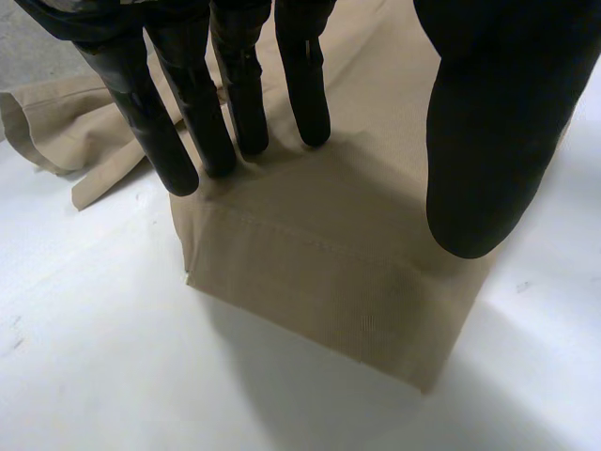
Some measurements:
<question>what depth is the surface at 63,57 at
I need it in inches. Just the number.</question>
<answer>24.8</answer>
<question>Tell me how far into the scene the surface at 31,73 sits, measured from the camera. I need it in inches. Just the number.</question>
<answer>24.2</answer>
<question>How far from the camera would you say the surface at 29,69 is in inches? Just the number.</question>
<answer>24.1</answer>
